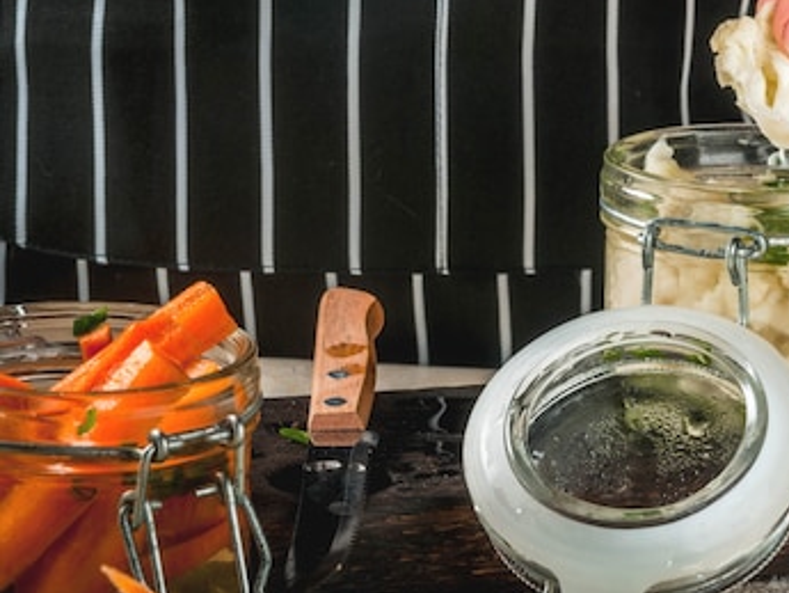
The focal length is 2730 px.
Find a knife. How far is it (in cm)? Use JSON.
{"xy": [335, 438], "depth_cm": 87.3}
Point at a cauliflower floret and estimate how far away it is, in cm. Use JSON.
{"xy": [764, 78], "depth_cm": 90.0}
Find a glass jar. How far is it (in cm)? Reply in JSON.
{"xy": [778, 250], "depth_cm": 87.5}
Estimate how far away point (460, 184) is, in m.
1.067
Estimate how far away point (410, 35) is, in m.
1.048
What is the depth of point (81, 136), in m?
1.062
